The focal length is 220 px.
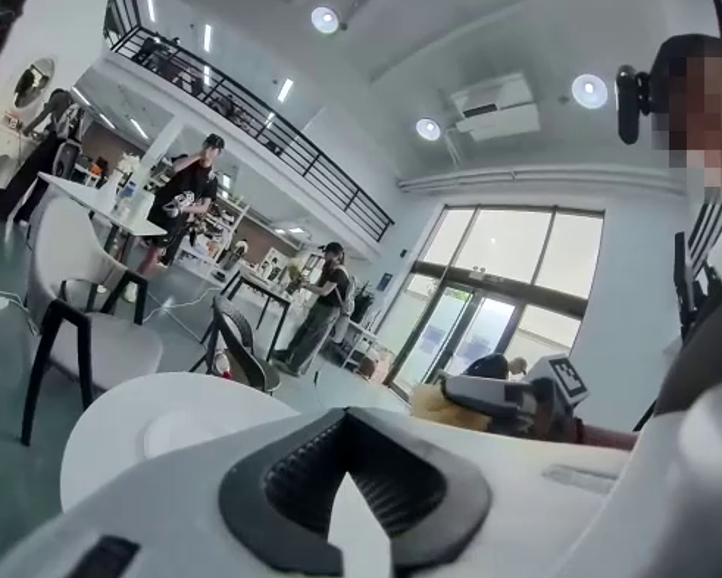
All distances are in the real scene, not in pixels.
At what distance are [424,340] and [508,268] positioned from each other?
1996 mm

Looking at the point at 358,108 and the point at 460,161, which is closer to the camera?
the point at 358,108

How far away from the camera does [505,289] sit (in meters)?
3.44

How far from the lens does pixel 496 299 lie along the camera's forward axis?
11.911ft

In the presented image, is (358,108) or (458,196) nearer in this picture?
(358,108)

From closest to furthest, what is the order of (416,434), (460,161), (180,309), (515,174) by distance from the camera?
(416,434) → (180,309) → (515,174) → (460,161)

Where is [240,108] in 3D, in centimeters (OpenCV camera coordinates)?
(-200.2, -320.4, 295.2)

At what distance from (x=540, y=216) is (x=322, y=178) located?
412.3 cm

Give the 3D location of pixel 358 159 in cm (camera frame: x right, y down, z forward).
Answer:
(-2.4, -272.5, 434.6)

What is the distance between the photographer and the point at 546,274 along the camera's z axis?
3.07 metres

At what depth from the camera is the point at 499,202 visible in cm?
400.1

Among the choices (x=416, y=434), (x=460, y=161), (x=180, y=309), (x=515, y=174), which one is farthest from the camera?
(x=460, y=161)

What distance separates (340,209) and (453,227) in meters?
2.40

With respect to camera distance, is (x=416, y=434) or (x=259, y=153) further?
(x=259, y=153)

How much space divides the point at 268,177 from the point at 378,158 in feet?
7.84

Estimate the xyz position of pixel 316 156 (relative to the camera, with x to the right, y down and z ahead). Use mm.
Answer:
(-804, -2566, 3903)

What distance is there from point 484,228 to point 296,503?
4.96 meters

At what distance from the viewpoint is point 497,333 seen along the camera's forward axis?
135.53 inches

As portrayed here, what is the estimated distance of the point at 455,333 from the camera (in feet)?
12.65

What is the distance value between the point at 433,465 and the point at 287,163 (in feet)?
14.89

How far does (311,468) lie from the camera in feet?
0.25

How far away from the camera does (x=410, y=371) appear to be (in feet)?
12.98

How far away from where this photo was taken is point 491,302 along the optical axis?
3.73 metres
